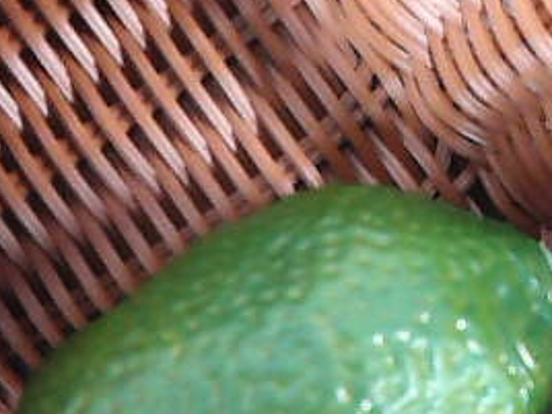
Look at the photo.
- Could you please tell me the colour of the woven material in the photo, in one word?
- Brown
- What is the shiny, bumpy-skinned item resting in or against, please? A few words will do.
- A woven wicker basket
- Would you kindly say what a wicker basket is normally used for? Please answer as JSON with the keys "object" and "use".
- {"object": "wicker basket", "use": "holding or carrying items"}
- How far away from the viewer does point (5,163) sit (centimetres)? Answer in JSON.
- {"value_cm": 17.4}
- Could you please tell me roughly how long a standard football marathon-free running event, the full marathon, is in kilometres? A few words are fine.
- About 42 kilometres
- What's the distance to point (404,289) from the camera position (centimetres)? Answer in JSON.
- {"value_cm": 11.9}
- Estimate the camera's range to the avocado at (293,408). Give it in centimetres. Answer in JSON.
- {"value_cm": 11.6}
